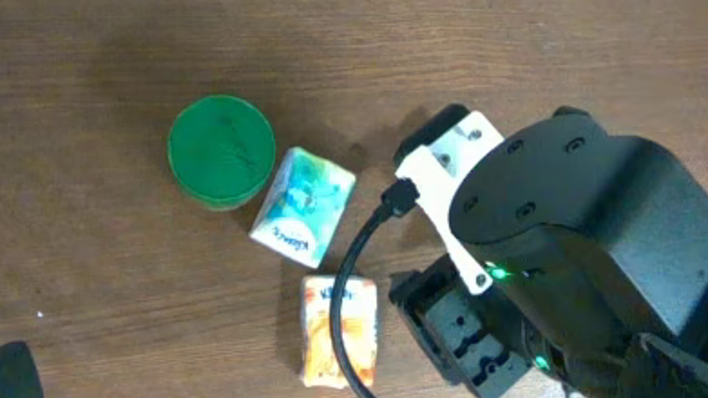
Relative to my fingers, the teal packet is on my left.
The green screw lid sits 27.9 centimetres from the gripper's fingertips.
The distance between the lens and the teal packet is 41.3 centimetres.
